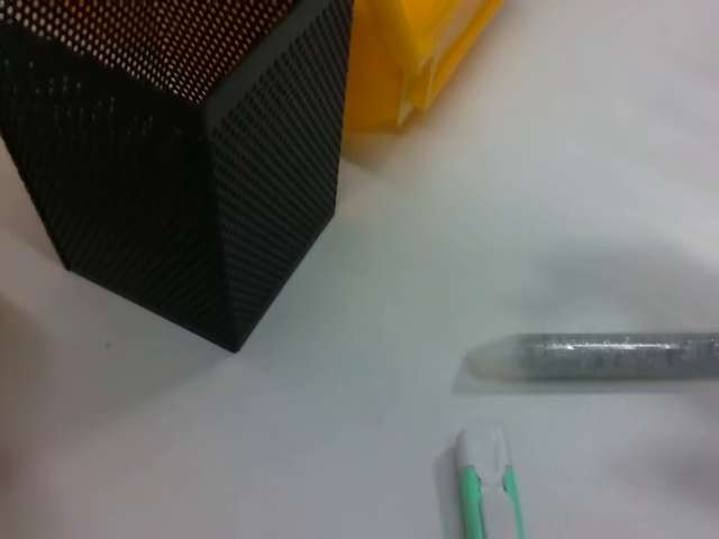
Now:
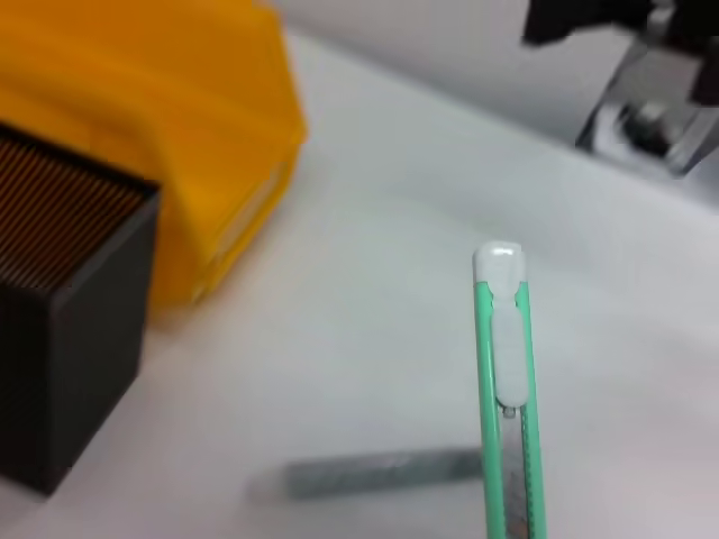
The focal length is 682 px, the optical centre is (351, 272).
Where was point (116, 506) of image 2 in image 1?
[308, 371]
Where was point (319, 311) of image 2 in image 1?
[560, 141]
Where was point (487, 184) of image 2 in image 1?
out of view
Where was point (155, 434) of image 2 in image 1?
[353, 287]
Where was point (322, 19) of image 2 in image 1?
out of view
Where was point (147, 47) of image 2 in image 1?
out of view
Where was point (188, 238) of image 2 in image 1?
[394, 32]
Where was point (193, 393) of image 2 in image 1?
[398, 241]
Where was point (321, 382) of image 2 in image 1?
[562, 235]
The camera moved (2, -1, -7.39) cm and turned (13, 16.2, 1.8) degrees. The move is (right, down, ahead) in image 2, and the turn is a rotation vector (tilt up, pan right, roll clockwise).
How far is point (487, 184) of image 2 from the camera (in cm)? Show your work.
Same point in image 1: out of view, so can't triangulate
Depth by eye: about 54.0 cm
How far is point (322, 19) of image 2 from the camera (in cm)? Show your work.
Same point in image 1: out of view, so can't triangulate
Depth by eye: about 66.9 cm
